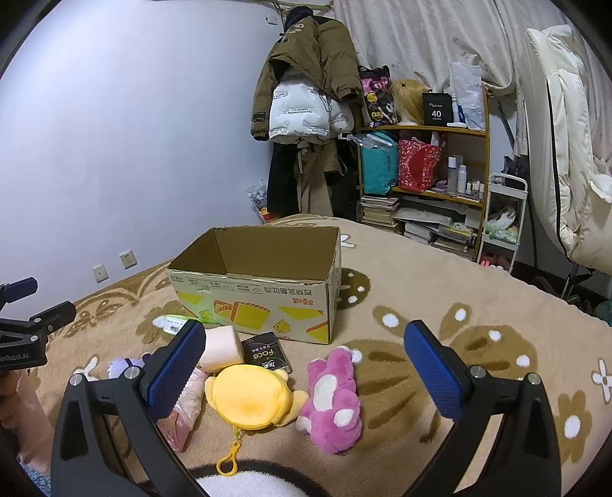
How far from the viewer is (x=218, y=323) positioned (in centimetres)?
33.8

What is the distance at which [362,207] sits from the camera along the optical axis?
1258mm

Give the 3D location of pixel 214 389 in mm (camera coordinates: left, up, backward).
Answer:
(101, -151, -218)

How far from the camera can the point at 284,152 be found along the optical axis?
1206 millimetres

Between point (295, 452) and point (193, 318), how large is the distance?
0.265m

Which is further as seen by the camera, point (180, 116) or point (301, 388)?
point (180, 116)

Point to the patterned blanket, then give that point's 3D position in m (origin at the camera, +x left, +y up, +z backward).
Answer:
(440, 275), at (-0.268, -0.044, -0.413)

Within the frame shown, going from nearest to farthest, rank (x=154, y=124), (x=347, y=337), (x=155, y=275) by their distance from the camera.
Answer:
(x=347, y=337)
(x=155, y=275)
(x=154, y=124)

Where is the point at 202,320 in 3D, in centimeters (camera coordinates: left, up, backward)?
(16.6, -10.8, -34.7)

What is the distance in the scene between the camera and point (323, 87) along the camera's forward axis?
897 mm

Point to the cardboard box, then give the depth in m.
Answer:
[268, 302], 0.283 m

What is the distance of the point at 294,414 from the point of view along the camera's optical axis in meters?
0.213

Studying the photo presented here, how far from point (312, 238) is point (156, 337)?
31.5cm

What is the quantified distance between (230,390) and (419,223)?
1.155 m

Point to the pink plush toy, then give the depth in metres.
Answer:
(333, 398), 0.195 metres

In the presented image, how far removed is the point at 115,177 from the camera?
2.969 ft

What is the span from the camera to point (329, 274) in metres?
0.268

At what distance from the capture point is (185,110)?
3.402 ft

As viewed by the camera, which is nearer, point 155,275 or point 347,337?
point 347,337

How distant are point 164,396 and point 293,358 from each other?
9.95 inches

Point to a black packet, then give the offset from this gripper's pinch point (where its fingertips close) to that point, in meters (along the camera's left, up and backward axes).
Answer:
[266, 354], offset (0.050, -0.091, -0.148)
